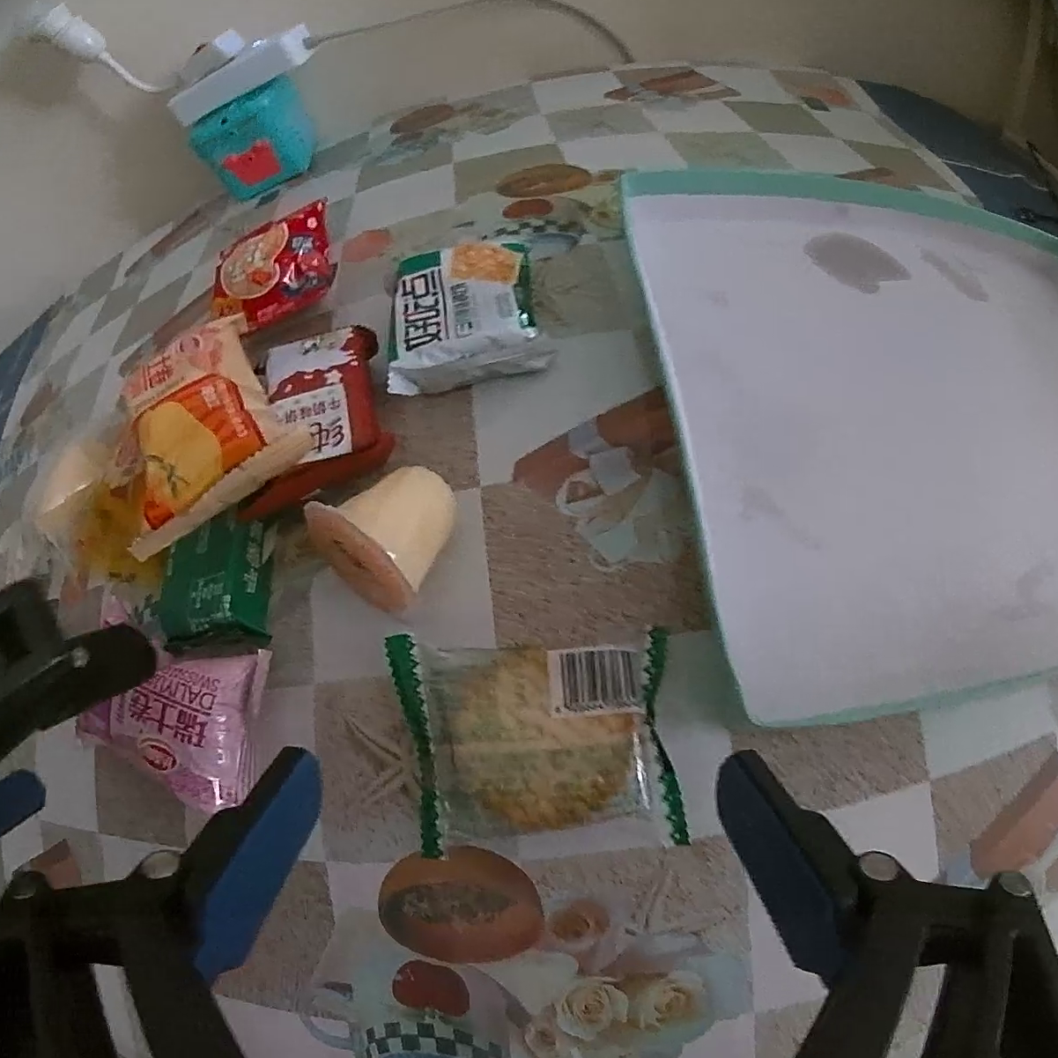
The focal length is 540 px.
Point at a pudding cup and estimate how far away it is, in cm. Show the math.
Position in the image: (387, 536)
Endpoints: (369, 488), (414, 604)
Size in the image = sqrt((414 - 369)^2 + (604 - 488)^2) = 124 px
True size ≈ 3.6 cm
Distance from the camera = focal length * true size / size in the image = 540 * 3.6 / 124 = 15.7 cm
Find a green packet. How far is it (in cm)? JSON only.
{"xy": [219, 588], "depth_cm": 16.4}
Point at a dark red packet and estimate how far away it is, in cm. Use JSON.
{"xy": [329, 403], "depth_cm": 17.7}
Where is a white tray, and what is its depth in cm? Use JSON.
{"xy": [902, 403], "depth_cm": 15.8}
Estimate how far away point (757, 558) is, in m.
0.157
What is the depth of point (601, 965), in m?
0.133
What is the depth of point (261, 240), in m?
0.206
